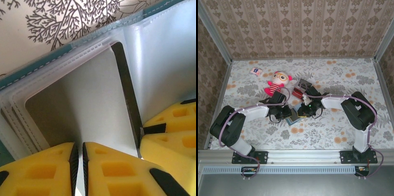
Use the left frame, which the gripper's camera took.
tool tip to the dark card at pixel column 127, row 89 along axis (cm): 2.1
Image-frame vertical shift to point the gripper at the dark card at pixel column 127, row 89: up
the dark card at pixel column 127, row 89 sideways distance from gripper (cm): right 2.7
